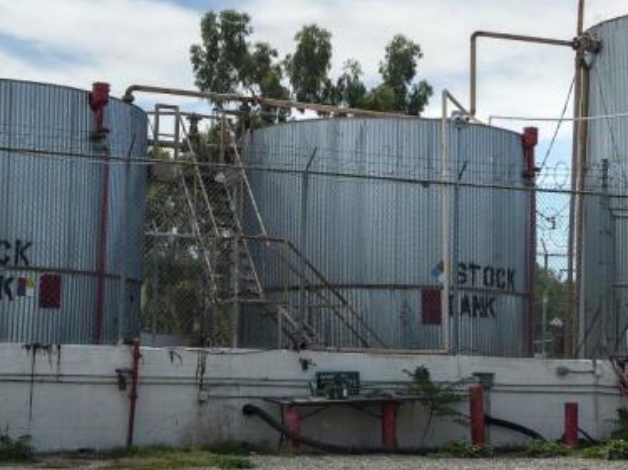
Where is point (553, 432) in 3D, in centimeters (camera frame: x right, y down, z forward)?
(382, 316, 2473)

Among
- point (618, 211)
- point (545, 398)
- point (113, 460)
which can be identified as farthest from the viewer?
point (618, 211)

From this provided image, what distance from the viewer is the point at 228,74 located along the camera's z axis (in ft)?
138

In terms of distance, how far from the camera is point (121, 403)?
22.7m

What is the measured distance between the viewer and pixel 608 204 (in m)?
30.3

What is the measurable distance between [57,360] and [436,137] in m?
8.15

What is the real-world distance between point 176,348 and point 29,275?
2.97 m

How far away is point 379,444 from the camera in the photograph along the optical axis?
23.9 m

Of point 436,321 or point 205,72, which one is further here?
point 205,72

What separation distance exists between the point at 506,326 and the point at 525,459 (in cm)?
530

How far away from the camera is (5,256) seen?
24427 millimetres

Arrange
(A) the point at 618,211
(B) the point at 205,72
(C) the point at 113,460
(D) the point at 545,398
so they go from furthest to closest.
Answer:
(B) the point at 205,72
(A) the point at 618,211
(D) the point at 545,398
(C) the point at 113,460

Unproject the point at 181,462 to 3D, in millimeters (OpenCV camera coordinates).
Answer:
(-1616, 2818, 19717)

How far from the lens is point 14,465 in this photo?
66.3 feet

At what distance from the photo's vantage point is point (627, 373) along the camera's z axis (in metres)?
25.2

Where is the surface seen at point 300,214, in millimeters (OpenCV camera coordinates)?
(-220, -348, 27116)

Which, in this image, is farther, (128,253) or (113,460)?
(128,253)

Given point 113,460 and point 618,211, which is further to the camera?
point 618,211

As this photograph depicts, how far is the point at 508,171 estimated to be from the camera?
92.3 feet

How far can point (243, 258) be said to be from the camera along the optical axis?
89.0ft

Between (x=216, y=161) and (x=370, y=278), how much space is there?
473 cm

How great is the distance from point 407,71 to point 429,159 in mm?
17380

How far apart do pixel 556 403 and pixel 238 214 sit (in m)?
6.68
